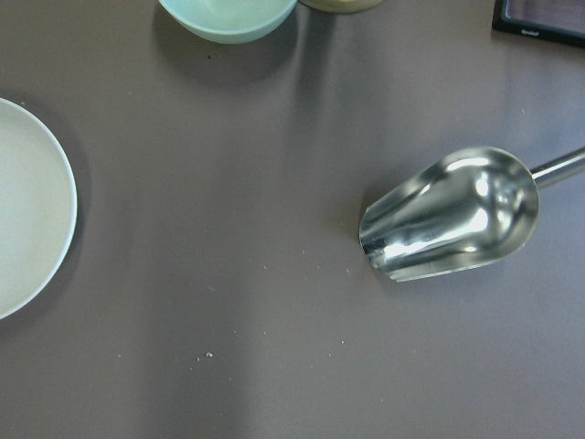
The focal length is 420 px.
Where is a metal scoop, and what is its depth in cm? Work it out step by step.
Position in the image: (466, 212)
Endpoints: (462, 150), (486, 263)
Apparent span = sqrt((486 - 462)^2 + (263 - 150)^2) = 116 px
Actual span: about 9.9 cm
Depth = focal length * actual span / apparent span = 420 * 9.9 / 116 = 35.8 cm
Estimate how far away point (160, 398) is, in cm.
37.3
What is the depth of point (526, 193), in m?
0.36
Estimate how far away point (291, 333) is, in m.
0.38
